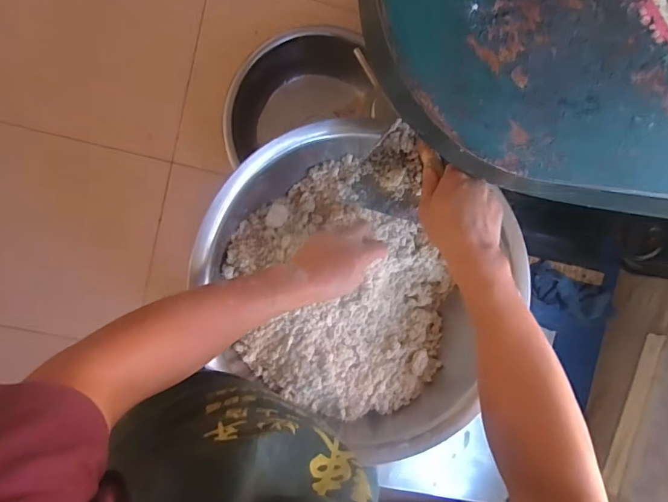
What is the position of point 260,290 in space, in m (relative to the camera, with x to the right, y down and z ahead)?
(-0.079, 0.042, 0.477)

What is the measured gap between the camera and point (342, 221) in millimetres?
675

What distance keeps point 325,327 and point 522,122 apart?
41.7cm

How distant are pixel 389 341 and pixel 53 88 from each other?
129.9 centimetres

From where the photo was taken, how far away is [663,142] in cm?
30.5

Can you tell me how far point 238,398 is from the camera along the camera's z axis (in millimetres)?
460

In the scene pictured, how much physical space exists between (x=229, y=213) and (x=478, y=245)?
12.62 inches

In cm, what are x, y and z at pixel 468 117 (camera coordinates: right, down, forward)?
(8.9, -8.8, 29.3)

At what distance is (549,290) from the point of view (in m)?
0.941

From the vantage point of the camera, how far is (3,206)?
130.0cm

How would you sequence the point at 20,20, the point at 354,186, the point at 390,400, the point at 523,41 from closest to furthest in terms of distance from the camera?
the point at 523,41
the point at 354,186
the point at 390,400
the point at 20,20

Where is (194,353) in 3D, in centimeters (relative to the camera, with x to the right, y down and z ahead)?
(-13.4, 9.8, 42.6)

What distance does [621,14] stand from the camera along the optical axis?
0.295m

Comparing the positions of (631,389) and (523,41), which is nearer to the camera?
(523,41)

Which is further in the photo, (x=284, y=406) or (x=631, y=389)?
(x=631, y=389)

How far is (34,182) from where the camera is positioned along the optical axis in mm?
1336

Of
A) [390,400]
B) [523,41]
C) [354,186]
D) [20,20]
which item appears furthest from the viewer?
[20,20]

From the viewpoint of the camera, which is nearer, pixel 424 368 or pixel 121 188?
pixel 424 368

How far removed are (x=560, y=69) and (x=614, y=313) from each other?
2.993 feet

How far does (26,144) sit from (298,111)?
0.811 metres

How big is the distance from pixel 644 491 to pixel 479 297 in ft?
2.553

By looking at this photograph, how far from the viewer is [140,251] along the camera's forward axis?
1.508 meters

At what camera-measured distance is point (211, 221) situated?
1.904 ft
